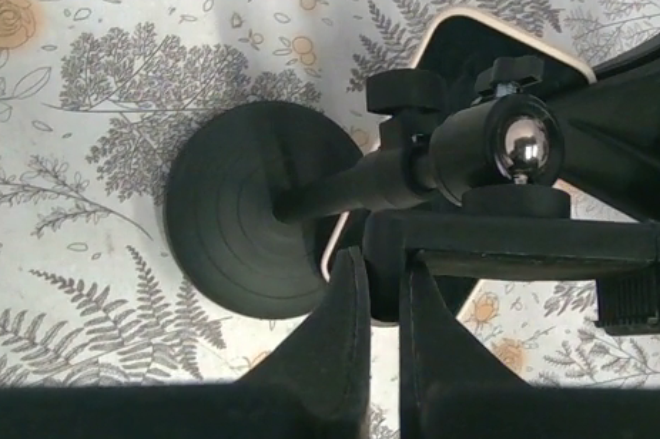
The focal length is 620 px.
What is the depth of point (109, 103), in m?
0.298
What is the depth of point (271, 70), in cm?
33.0
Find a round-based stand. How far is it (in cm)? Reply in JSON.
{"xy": [270, 147], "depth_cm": 31.3}
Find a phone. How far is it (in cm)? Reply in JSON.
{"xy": [471, 37], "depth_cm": 24.0}
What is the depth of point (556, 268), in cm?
14.3
